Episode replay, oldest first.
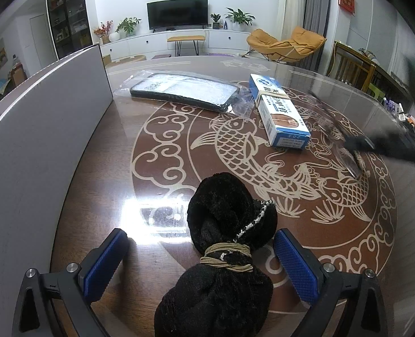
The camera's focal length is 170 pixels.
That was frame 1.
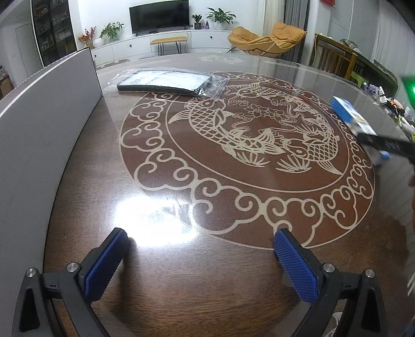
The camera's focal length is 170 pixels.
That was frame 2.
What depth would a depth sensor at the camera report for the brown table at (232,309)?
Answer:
Maybe 8 centimetres.
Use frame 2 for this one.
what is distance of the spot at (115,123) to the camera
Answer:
The camera is 19 centimetres from the spot at (115,123).
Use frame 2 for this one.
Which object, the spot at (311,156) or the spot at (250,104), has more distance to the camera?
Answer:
The spot at (250,104).
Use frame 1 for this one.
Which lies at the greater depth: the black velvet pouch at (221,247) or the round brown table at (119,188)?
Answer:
The round brown table, it's more distant.
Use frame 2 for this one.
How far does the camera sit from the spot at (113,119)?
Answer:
About 20 centimetres from the camera.
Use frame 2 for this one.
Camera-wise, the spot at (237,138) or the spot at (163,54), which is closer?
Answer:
Looks like the spot at (237,138).
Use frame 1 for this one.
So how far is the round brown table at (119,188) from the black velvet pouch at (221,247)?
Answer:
I get 10 centimetres.
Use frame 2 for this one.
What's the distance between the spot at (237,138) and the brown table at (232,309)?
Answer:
The distance is about 15 centimetres.
